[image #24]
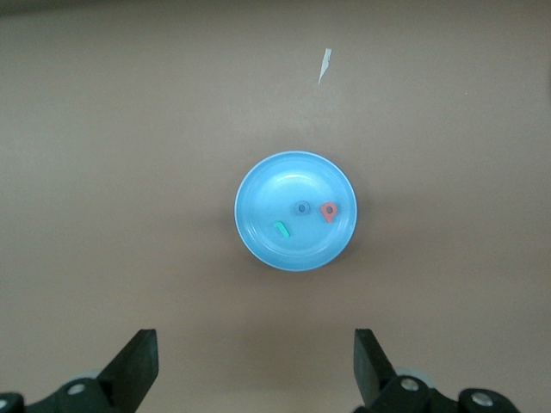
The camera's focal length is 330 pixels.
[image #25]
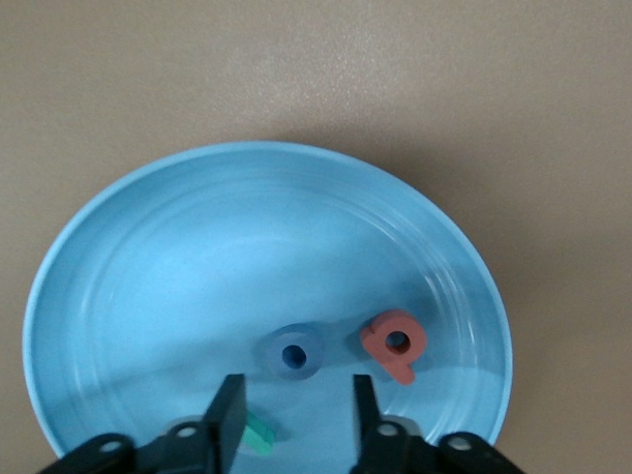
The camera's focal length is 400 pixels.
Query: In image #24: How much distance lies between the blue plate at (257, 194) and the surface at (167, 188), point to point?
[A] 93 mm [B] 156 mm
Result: [B] 156 mm
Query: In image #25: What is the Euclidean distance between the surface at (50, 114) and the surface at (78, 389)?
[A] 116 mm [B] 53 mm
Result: [A] 116 mm
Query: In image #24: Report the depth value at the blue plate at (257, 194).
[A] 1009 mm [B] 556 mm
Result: [B] 556 mm
